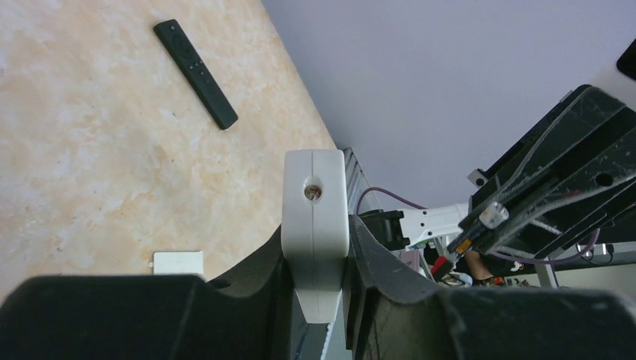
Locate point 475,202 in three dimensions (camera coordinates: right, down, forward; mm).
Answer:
(109, 16, 231)

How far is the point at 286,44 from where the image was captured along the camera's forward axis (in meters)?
0.741

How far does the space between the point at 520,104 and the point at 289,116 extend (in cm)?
48.7

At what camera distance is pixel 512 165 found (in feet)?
0.716

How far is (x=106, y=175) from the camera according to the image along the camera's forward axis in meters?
0.305

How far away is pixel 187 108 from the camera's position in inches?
16.24

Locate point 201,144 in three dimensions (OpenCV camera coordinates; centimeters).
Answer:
(-15.8, -4.6, 42.0)

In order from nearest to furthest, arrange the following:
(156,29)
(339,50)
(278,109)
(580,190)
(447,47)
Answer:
(580,190)
(156,29)
(278,109)
(447,47)
(339,50)

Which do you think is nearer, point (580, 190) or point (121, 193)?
point (580, 190)

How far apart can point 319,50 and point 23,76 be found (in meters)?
0.561

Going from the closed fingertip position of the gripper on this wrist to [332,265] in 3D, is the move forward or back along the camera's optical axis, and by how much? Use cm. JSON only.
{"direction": "back", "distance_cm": 4.7}

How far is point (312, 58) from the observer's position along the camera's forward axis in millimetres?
745

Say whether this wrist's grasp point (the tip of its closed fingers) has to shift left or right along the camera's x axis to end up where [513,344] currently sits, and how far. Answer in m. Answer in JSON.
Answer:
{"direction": "right", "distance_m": 0.019}

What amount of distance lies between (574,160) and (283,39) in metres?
0.673

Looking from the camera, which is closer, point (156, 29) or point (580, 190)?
point (580, 190)

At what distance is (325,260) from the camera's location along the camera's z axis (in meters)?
0.101

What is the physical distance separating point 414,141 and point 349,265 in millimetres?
735

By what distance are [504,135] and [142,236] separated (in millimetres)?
734

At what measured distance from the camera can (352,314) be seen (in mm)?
111

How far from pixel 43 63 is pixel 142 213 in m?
0.157

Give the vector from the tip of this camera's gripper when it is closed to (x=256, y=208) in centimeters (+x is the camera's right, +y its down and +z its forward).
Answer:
(-9.9, 2.3, 33.5)

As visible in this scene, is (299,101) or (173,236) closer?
(173,236)

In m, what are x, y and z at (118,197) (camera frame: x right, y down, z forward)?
(-0.198, 0.017, 0.310)

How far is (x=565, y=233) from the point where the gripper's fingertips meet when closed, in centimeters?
16.4

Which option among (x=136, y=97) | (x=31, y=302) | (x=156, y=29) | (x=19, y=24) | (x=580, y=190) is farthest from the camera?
(x=156, y=29)

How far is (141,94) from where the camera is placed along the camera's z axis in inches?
14.15

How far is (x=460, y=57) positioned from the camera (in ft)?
2.176
